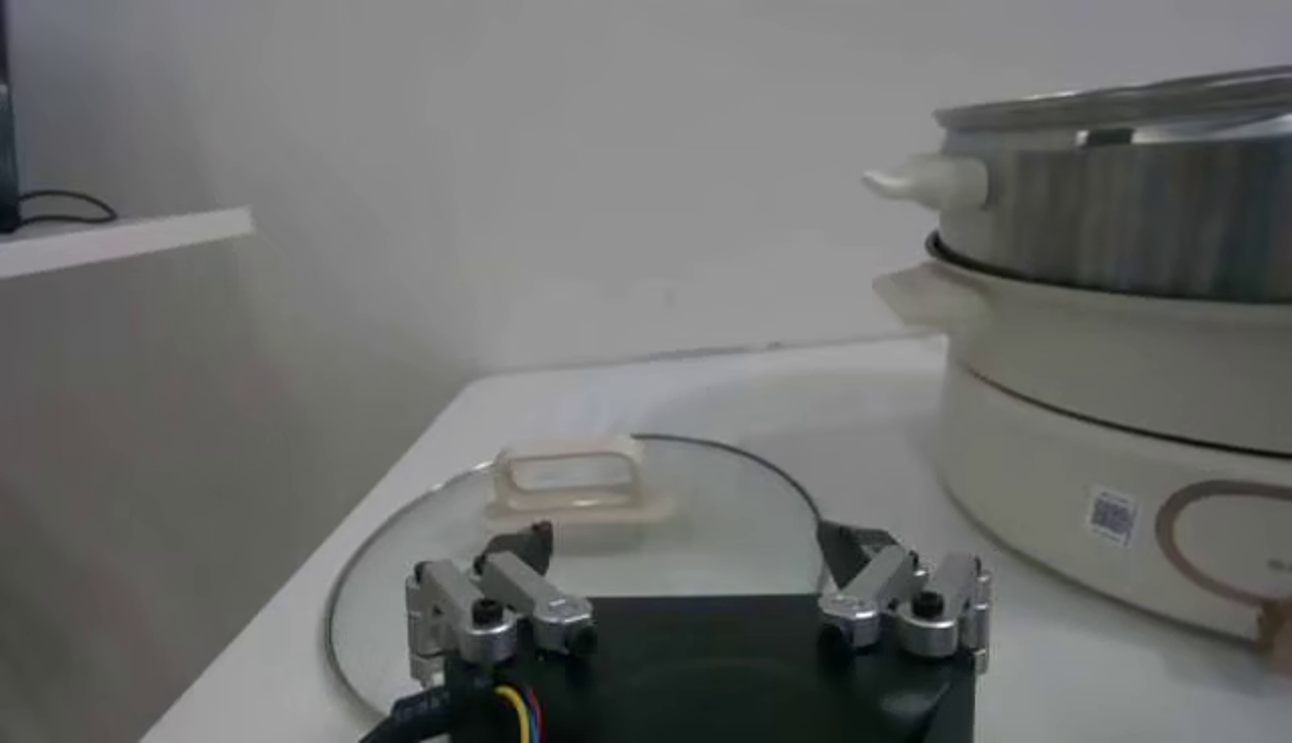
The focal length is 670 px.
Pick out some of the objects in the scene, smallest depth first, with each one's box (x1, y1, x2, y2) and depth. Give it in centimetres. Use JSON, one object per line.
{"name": "glass pot lid", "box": [935, 67, 1292, 131], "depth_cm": 21.1}
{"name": "stainless steel steamer pot", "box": [864, 67, 1292, 303], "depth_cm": 22.9}
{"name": "white electric cooker", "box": [876, 258, 1292, 664], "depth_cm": 26.7}
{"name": "white shelf", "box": [0, 208, 254, 281], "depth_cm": 34.3}
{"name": "glass pot lid", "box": [325, 434, 824, 715], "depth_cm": 40.4}

